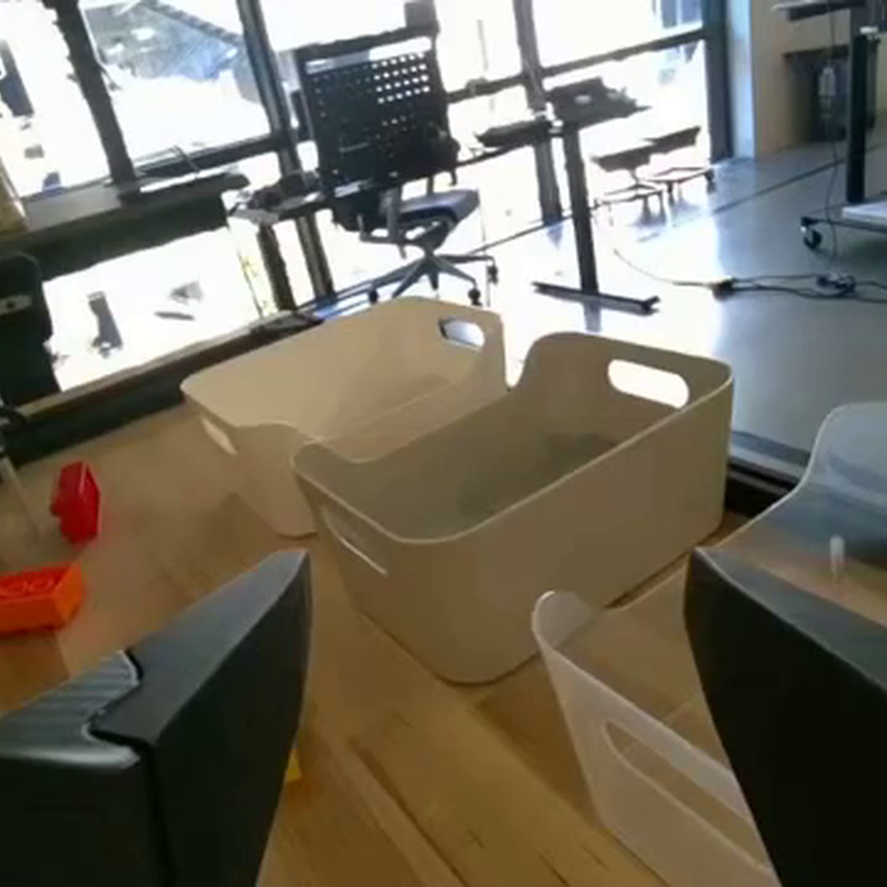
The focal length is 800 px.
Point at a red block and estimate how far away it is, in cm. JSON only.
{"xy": [75, 506], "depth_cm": 53.4}
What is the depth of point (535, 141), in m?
2.836
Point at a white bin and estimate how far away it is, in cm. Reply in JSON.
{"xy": [392, 358], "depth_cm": 62.7}
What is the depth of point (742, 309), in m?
3.019
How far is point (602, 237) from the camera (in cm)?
396.1
